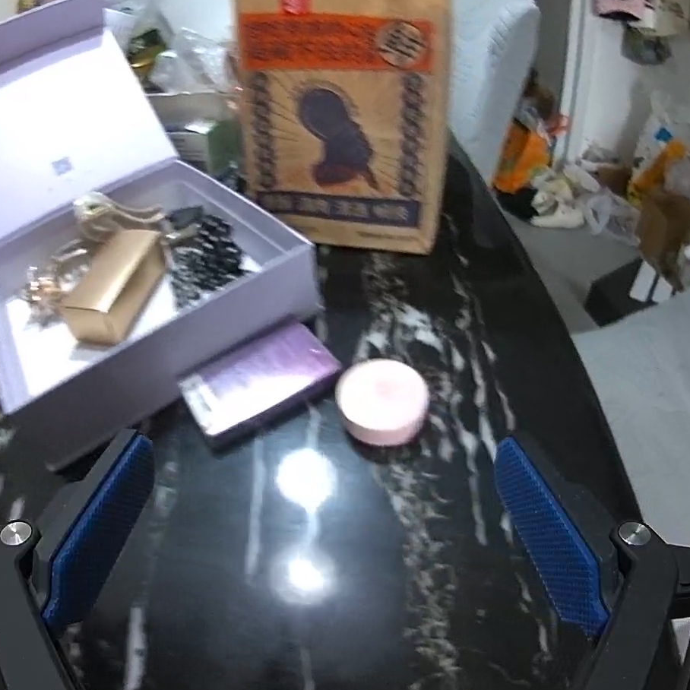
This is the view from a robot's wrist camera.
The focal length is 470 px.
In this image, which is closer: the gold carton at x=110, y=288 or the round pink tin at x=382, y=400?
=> the round pink tin
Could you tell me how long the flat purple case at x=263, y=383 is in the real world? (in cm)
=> Looks like 9.3 cm.
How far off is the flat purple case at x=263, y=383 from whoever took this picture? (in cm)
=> Estimated at 27.5 cm.
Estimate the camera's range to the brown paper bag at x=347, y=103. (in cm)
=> The brown paper bag at x=347, y=103 sits about 31.9 cm away.
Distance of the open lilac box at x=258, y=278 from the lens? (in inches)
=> The open lilac box at x=258, y=278 sits about 11.4 in away.
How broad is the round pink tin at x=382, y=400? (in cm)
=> Around 5.2 cm, I'd say.
